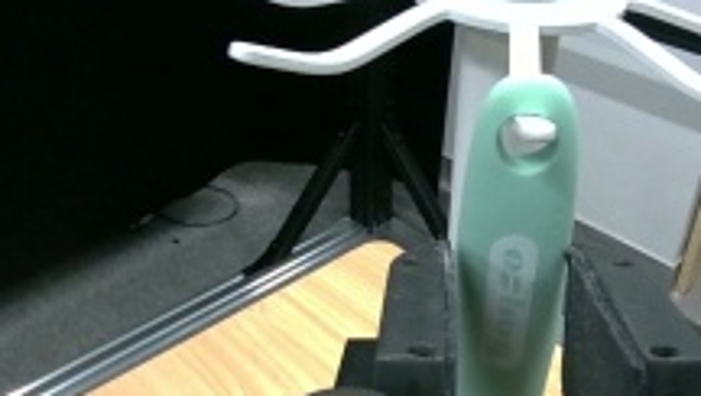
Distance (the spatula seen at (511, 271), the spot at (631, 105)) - 149 cm
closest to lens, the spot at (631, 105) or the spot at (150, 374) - The spot at (150, 374)
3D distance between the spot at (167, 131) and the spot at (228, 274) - 36 cm
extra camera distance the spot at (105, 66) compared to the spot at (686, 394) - 147 cm
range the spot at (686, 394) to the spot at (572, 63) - 157 cm
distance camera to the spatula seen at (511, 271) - 10 cm
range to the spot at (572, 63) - 154 cm
